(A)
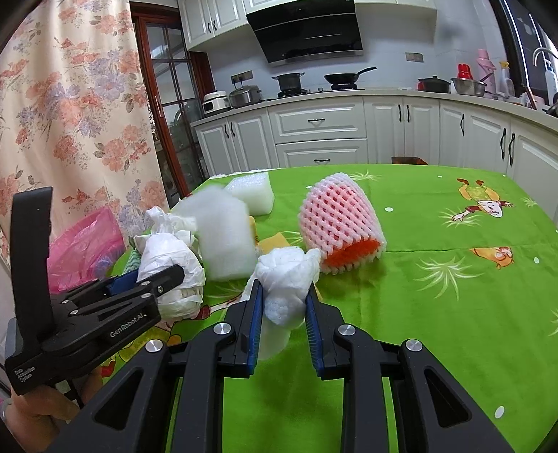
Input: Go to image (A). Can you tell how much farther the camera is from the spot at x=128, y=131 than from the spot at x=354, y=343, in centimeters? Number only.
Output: 52.6
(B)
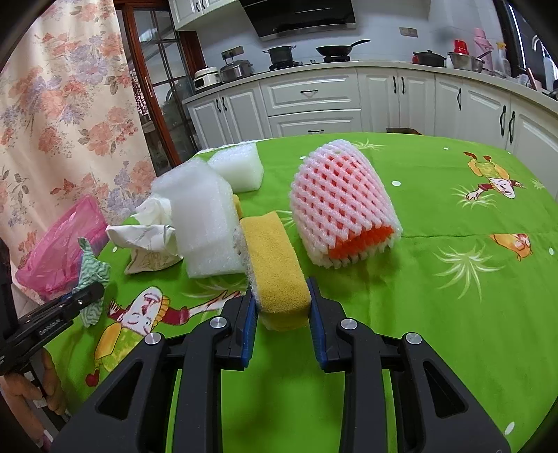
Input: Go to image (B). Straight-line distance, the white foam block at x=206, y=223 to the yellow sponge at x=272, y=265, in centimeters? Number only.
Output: 8.1
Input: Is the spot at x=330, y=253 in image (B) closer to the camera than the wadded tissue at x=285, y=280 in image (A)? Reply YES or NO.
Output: NO
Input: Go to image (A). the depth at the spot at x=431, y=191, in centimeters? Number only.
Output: 30.9
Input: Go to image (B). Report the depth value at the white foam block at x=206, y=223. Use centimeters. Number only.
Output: 16.1
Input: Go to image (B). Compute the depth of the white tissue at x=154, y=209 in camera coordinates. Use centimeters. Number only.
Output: 22.2
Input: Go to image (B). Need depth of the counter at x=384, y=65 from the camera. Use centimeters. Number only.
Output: 100.3
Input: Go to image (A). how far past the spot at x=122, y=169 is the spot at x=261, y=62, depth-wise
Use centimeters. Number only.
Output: 121.3
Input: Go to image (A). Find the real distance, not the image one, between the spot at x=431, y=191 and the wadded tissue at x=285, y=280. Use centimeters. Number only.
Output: 34.0
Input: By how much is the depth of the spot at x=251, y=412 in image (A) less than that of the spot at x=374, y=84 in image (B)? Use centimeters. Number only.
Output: 102.2
